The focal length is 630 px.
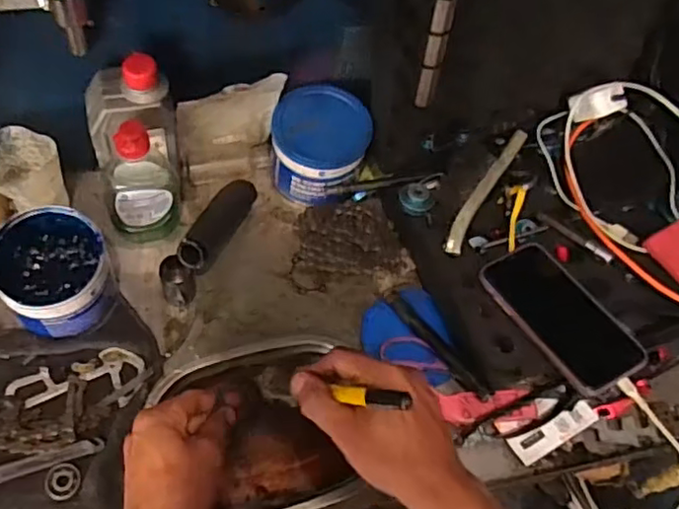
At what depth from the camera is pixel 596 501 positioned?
110.3 centimetres

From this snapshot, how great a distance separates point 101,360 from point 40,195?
0.555 feet

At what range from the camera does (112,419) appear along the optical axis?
0.559 meters

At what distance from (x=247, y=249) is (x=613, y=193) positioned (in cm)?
40.8

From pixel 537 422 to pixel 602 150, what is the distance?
324mm

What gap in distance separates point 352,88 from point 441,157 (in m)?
0.128

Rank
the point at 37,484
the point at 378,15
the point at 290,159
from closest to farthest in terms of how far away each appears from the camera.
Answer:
the point at 37,484 < the point at 378,15 < the point at 290,159

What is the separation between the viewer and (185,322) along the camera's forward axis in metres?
0.632

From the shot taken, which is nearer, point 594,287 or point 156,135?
point 156,135

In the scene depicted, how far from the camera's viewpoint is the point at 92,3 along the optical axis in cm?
51.1

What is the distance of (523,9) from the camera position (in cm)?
63.7

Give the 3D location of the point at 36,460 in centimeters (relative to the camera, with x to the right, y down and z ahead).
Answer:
(-26.2, 17.7, 52.3)

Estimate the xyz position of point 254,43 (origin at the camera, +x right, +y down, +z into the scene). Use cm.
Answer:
(-8.4, -20.5, 60.6)

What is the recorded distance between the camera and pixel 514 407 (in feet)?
1.961

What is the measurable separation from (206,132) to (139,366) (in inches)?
9.95

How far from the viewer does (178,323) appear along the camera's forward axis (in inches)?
24.82

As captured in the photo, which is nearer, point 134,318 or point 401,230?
point 134,318

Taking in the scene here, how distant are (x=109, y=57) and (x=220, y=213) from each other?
7.74 inches

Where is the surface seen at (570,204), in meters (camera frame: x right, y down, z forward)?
(0.243, -0.053, 0.692)

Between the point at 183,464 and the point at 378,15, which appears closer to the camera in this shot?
the point at 183,464

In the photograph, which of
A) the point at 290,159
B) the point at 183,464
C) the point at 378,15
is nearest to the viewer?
the point at 183,464

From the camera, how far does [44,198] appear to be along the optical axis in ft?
1.932

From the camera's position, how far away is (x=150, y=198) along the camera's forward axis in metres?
0.608
